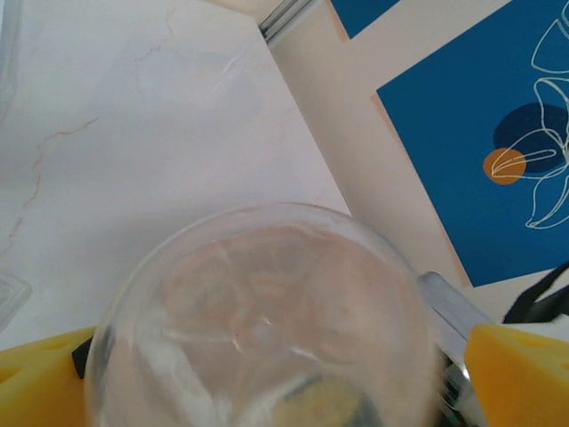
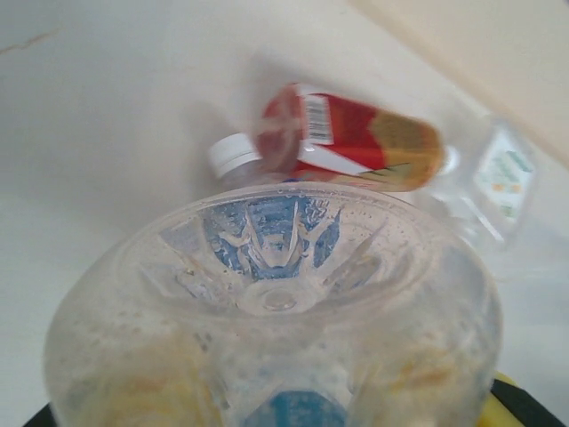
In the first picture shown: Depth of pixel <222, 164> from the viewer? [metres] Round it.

0.47 m

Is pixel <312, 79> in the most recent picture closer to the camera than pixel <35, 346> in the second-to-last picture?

No

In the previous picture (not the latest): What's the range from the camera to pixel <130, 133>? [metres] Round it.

0.38 m

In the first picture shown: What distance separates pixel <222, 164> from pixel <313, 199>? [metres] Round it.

0.19 m

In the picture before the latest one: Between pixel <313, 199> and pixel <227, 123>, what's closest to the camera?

Pixel <227, 123>

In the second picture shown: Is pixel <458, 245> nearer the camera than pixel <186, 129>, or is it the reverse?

Pixel <186, 129>

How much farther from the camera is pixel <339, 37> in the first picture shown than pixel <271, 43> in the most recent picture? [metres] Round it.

0.37 m

